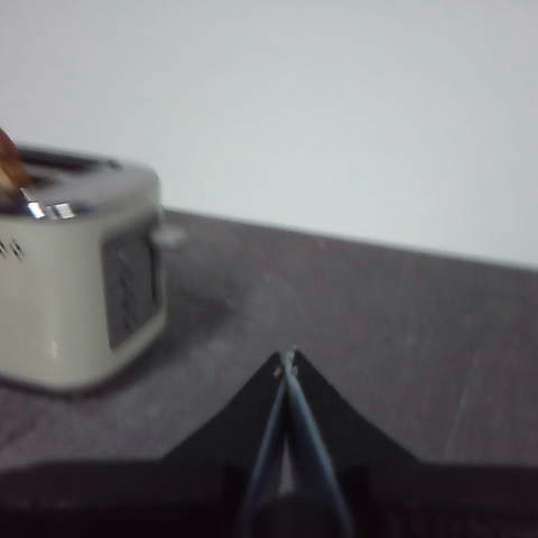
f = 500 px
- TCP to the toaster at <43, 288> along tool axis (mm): 244
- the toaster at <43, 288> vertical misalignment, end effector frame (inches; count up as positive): -3.1
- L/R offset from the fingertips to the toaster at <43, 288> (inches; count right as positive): -7.2
